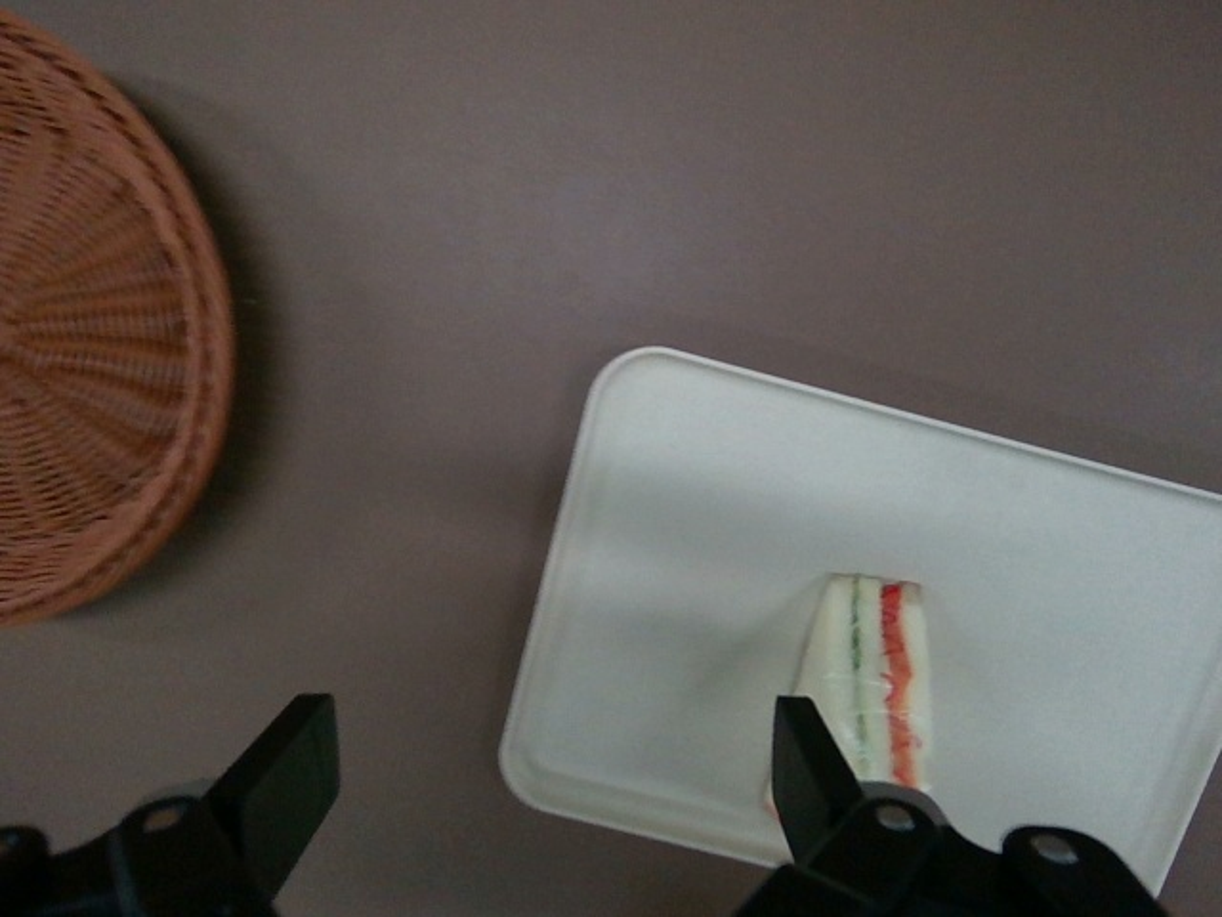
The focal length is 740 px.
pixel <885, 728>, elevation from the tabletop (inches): 2.5
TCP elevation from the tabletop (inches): 9.2
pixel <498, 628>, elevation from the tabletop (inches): 0.0
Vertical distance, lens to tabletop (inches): 15.2
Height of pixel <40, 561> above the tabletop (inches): 1.1
